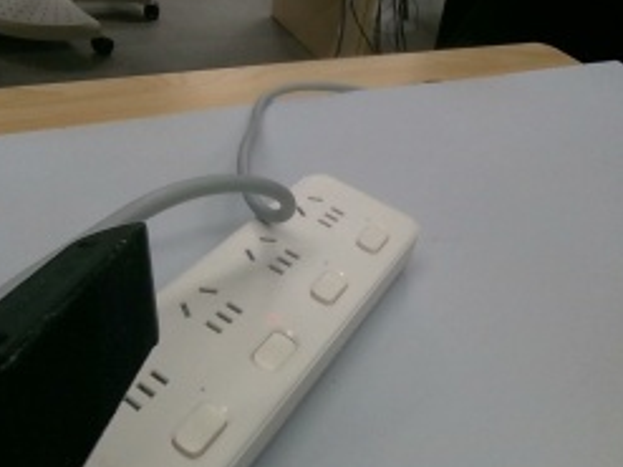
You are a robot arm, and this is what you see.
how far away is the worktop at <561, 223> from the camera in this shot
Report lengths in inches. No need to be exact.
It's about 14 inches away.
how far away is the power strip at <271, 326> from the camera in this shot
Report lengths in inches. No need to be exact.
It's about 9 inches away.
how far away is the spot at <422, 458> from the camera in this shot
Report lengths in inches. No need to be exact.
It's about 9 inches away.
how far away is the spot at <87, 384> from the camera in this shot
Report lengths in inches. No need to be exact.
It's about 3 inches away.
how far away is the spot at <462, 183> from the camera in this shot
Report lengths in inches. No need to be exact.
It's about 15 inches away.
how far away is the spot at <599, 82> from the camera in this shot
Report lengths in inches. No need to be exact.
It's about 22 inches away.
